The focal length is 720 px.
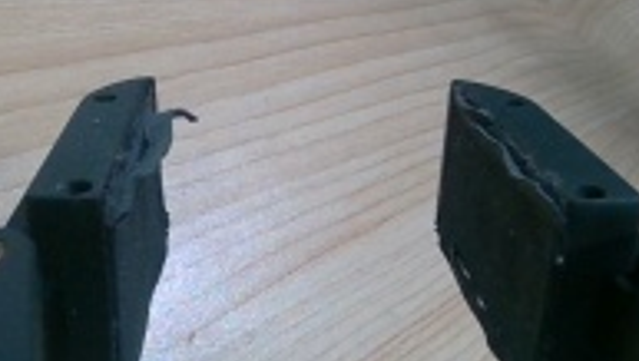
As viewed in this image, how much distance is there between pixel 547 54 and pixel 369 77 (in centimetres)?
13.4

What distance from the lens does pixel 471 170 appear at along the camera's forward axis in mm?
102

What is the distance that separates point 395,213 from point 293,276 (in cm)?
4.7

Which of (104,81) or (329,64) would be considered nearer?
(104,81)

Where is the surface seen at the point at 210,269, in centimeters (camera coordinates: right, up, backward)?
(-2.5, -2.0, -16.1)

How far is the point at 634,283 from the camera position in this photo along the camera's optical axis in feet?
0.27

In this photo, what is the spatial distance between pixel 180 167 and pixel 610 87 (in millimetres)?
255

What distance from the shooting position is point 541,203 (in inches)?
3.24

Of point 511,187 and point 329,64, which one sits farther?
point 329,64

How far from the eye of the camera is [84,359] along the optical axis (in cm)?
8.2

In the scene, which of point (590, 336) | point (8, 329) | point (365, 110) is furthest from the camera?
point (365, 110)

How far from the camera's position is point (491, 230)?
96 millimetres

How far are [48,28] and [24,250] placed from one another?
12.6 centimetres

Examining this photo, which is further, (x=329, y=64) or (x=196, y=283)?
(x=329, y=64)

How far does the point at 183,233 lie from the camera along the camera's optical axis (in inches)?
6.42

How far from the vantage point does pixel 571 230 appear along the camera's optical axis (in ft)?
0.26

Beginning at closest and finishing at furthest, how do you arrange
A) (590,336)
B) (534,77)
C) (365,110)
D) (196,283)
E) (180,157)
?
1. (590,336)
2. (196,283)
3. (180,157)
4. (365,110)
5. (534,77)

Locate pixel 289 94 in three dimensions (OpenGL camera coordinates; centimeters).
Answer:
(-1.0, 2.6, -21.8)

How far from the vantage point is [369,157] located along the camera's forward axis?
21.8cm

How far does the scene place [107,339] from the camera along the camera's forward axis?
0.08 m

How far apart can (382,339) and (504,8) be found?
0.754ft

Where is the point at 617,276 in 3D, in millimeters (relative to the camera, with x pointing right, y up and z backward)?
(32, -10, -81)
